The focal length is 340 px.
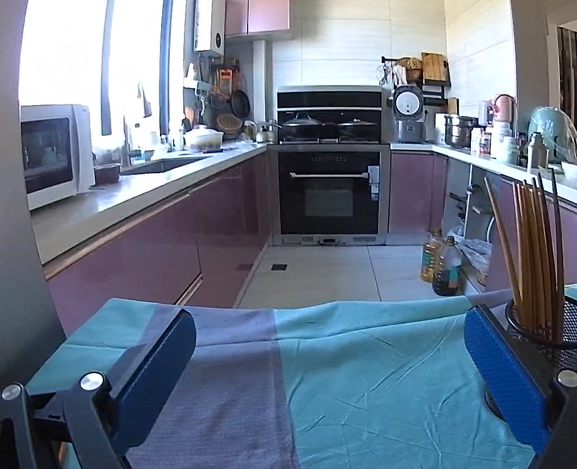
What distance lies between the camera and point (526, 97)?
4.505 ft

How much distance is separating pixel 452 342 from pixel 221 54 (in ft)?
8.489

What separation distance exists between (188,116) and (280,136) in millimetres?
770

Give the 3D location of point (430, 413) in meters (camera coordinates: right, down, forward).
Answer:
(0.120, 0.161, 0.247)

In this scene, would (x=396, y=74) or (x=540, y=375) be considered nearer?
(x=540, y=375)

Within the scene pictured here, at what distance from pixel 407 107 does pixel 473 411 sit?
100.73 inches

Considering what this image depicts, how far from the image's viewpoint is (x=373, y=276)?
6.555 ft

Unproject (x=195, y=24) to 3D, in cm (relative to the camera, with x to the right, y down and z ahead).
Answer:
(-72.3, -149.0, 201.0)

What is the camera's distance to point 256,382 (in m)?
0.313

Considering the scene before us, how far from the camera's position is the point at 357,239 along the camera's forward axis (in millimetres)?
2471

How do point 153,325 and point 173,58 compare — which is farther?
point 173,58

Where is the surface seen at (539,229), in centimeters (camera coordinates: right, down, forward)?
(23.9, -0.1, 25.5)

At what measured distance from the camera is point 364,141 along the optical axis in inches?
88.69

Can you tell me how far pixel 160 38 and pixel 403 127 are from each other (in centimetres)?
185.2

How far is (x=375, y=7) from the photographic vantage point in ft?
7.504

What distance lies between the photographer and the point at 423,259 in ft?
6.177

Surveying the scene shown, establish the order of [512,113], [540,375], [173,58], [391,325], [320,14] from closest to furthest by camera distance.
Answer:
[540,375], [391,325], [512,113], [173,58], [320,14]

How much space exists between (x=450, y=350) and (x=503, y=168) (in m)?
1.168

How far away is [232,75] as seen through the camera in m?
2.522

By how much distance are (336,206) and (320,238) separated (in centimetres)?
27.8

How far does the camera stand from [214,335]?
0.387 m

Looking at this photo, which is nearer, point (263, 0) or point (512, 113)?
point (512, 113)

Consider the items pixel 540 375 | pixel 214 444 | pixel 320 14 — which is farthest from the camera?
pixel 320 14
